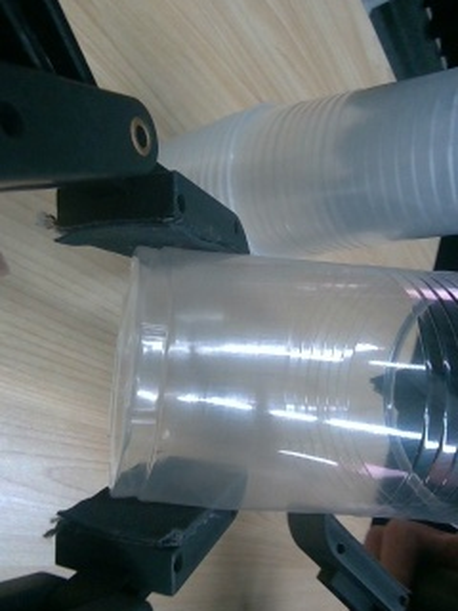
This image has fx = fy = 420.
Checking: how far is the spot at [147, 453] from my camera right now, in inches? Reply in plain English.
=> That's 3 inches.
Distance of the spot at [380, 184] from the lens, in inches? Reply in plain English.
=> Depth: 5 inches.
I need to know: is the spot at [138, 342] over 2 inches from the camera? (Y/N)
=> Y
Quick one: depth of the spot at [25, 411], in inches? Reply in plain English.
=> About 8 inches.
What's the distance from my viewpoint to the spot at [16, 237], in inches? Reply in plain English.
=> I'd say 8 inches.
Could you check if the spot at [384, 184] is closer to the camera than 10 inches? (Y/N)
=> Y
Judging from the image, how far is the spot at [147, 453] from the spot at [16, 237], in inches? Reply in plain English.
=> ~6 inches
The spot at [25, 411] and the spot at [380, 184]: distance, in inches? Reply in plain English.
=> It comes to 7 inches.
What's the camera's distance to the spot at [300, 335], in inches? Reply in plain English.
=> That's 3 inches.
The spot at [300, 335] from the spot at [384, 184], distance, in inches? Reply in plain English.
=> 3 inches or so.
